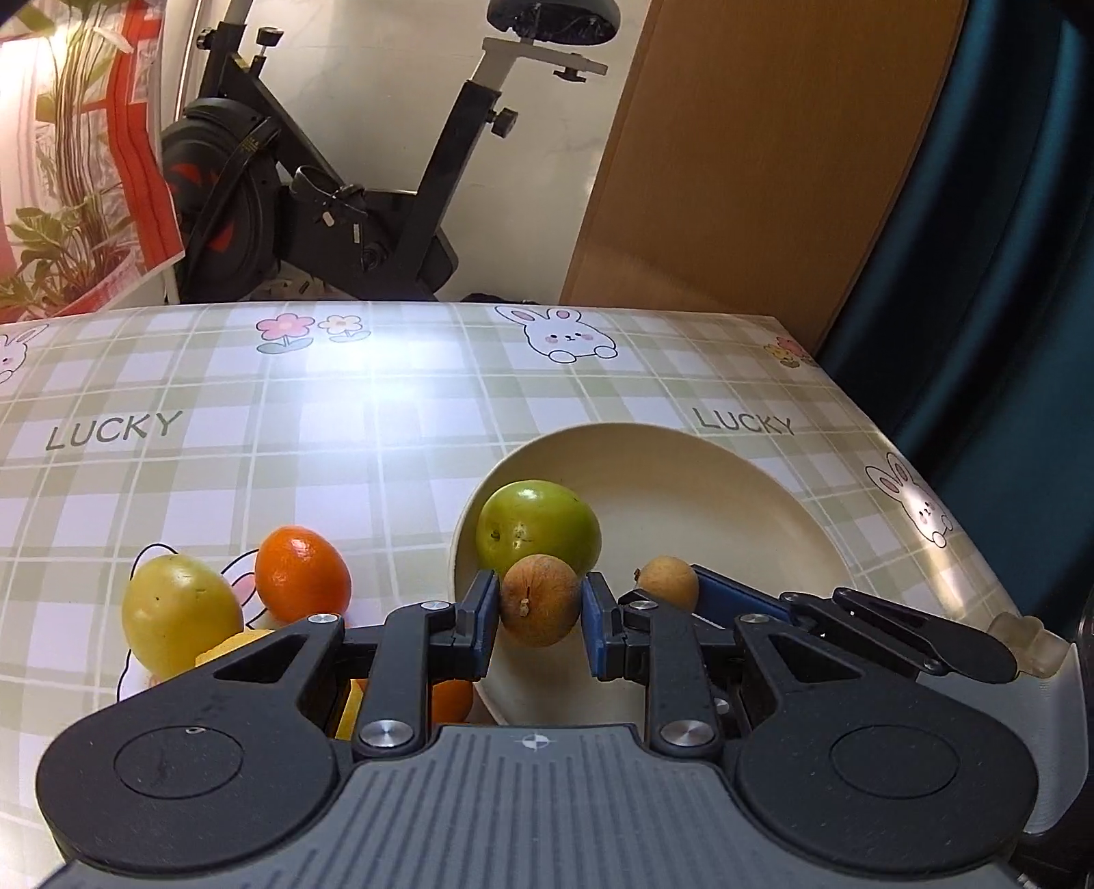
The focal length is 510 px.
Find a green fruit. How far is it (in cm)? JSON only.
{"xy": [526, 517], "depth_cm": 18.5}
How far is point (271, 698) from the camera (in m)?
0.062
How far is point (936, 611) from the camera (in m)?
0.252
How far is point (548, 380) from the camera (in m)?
0.328
